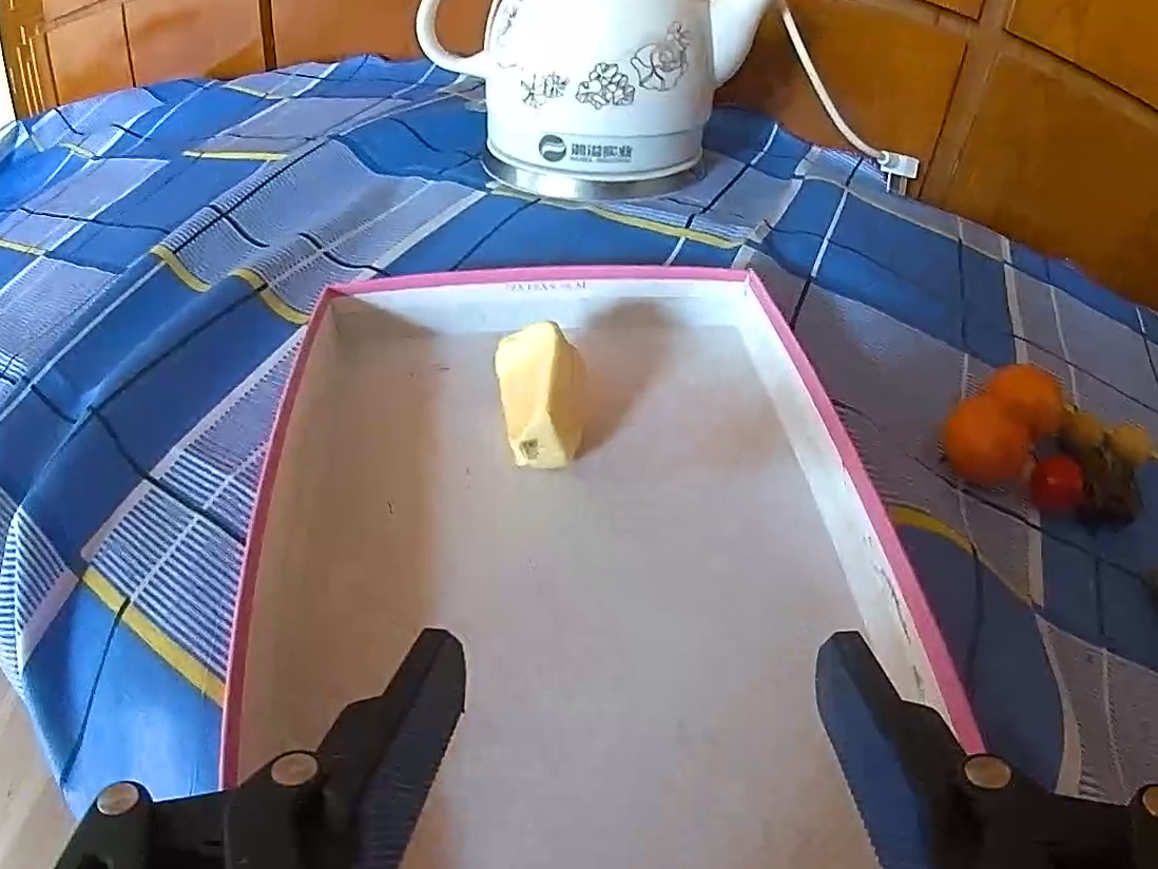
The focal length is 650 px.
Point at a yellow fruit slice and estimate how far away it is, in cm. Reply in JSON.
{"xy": [540, 372], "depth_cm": 20.8}
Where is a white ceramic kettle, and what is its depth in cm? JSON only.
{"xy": [604, 58], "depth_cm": 31.2}
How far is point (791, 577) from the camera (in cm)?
20.8
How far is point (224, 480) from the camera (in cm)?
20.7
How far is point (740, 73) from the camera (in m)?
0.47
